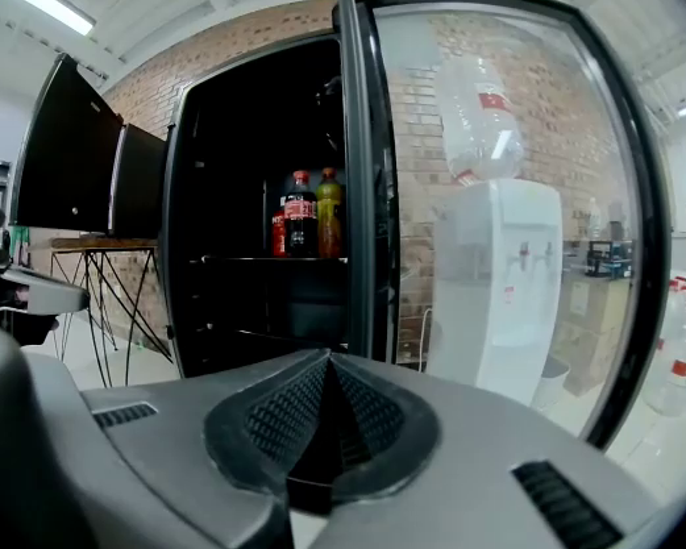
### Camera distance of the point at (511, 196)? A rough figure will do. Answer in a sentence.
The camera is separated from the point at (511, 196) by 380 mm.

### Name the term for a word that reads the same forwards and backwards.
A palindrome.

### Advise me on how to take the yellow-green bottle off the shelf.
Grip it gently but firmly around the body and lift it straight up before pulling it out, so it doesn't knock over the bottle beside it.

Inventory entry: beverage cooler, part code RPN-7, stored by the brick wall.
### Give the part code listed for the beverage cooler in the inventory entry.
The part code listed for the beverage cooler is RPN-7.

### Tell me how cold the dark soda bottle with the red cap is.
I can't tell its temperature from a photo.

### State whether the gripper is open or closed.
The gripper looks closed or nearly so, with its two fingers meeting at the far tips.

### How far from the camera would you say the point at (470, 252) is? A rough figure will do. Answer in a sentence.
Measured from the camera, the point at (470, 252) is 496 mm away.

